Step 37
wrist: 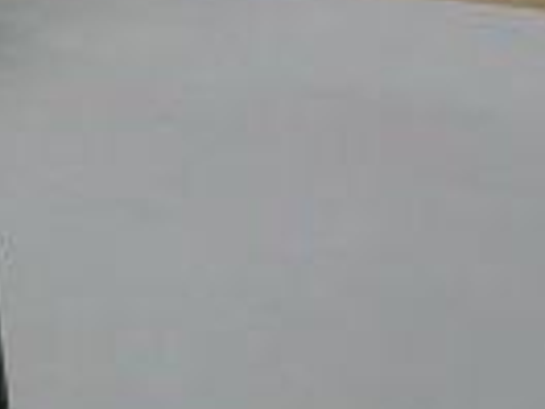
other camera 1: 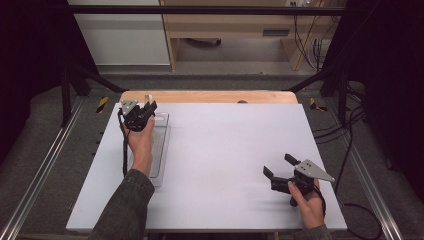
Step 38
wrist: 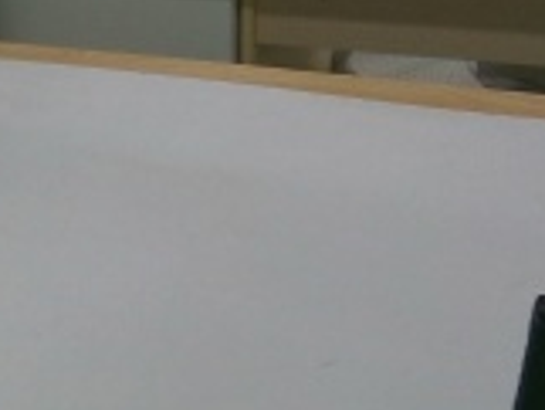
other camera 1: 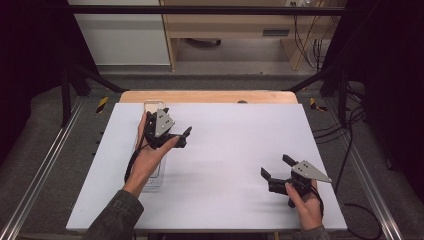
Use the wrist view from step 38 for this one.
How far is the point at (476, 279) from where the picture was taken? 27.5 centimetres
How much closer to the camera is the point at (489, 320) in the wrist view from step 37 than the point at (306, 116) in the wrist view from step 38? 17.5 centimetres
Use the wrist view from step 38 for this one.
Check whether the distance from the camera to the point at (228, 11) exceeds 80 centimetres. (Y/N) Y
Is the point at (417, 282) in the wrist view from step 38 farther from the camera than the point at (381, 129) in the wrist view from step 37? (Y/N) N
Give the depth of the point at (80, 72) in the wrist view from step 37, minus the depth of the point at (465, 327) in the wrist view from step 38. 17.3 centimetres
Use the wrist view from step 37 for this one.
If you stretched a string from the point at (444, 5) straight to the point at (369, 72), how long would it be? 8.4 centimetres
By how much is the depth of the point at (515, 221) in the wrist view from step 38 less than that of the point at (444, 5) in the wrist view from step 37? 13.0 centimetres
